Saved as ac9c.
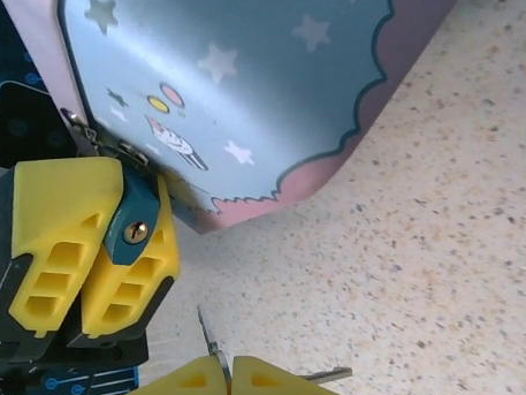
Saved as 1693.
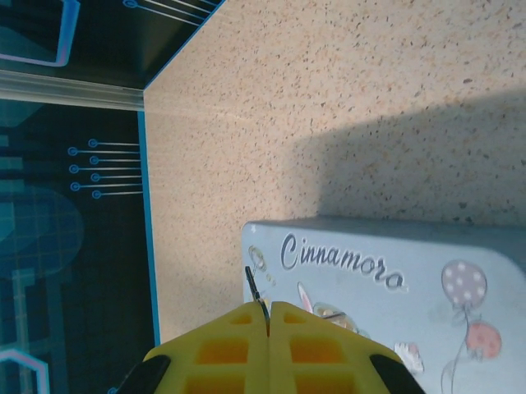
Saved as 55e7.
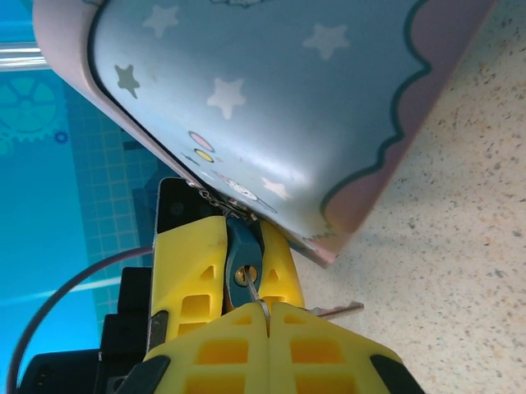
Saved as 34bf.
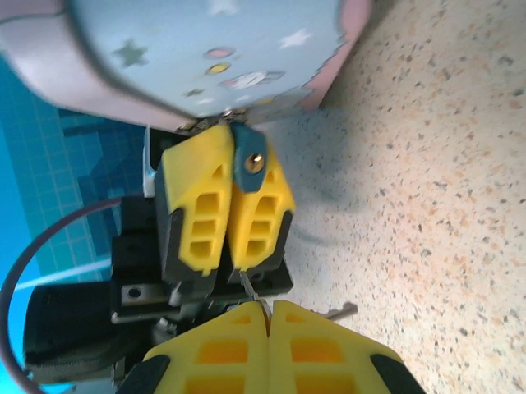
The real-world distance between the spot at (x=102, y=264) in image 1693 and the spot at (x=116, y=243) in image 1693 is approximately 5 cm.
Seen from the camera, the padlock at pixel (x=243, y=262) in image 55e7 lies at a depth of 11 cm.
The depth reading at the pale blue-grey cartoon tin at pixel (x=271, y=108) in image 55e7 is 5 cm.
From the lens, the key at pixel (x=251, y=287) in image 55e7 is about 11 cm away.
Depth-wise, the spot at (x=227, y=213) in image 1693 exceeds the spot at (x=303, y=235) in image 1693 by 22 cm.
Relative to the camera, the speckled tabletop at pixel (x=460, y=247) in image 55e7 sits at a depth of 20 cm.
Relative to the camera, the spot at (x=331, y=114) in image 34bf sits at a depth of 20 cm.
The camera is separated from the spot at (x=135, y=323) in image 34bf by 21 cm.
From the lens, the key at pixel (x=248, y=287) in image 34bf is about 16 cm away.
